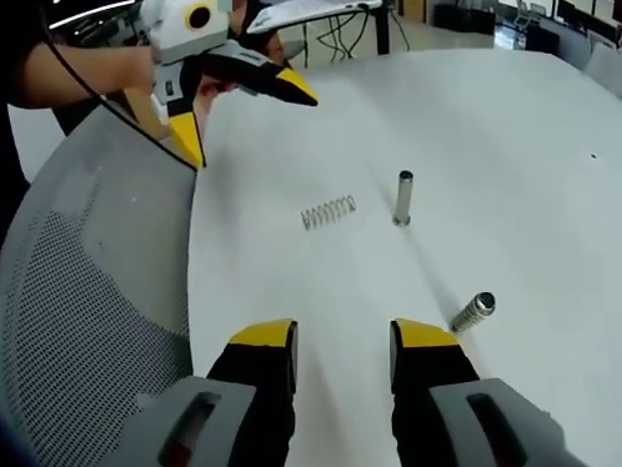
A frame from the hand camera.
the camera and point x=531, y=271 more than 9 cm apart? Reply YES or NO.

YES

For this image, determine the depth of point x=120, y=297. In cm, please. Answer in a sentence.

The distance between the lens and point x=120, y=297 is 19.1 cm.

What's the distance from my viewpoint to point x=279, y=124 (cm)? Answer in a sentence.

Point x=279, y=124 lies at roughly 37.9 cm from the camera.

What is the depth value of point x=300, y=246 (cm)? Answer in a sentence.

Point x=300, y=246 is at a depth of 24.2 cm.

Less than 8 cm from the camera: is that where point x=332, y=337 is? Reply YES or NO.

NO

